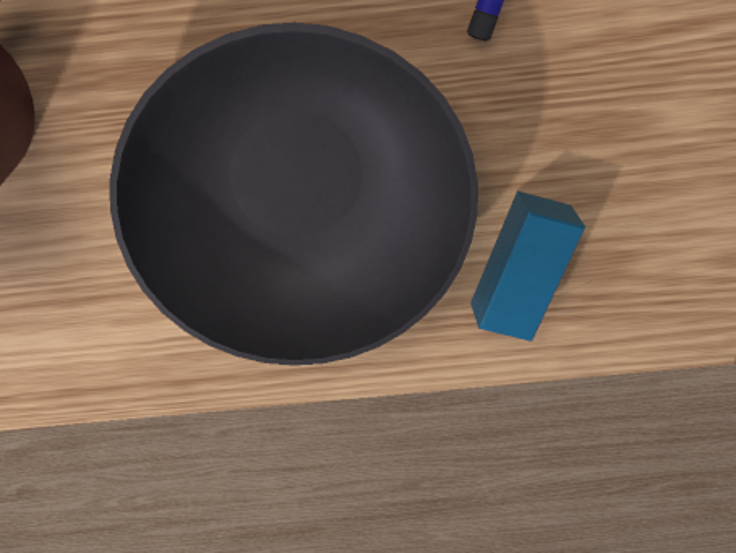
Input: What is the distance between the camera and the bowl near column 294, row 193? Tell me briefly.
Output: Around 0.402 metres.
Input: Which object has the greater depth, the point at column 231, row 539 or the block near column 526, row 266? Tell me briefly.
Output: Looks like the point at column 231, row 539.
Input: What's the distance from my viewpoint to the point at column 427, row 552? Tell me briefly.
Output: Around 1.617 metres.
